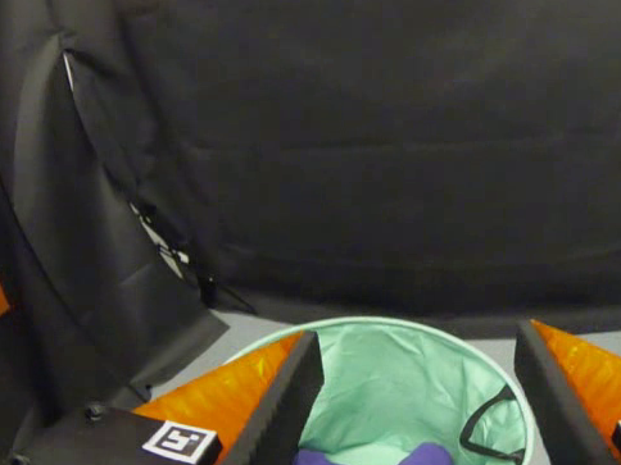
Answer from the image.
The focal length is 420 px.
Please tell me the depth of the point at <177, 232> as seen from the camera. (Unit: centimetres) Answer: 117.5 centimetres
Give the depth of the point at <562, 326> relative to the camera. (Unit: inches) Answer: 41.5 inches
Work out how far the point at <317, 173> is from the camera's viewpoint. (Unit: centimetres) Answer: 89.3 centimetres
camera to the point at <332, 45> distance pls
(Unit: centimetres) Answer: 70.2 centimetres
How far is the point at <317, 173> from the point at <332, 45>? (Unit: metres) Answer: 0.316 metres
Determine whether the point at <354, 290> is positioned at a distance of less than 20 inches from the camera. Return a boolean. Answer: false
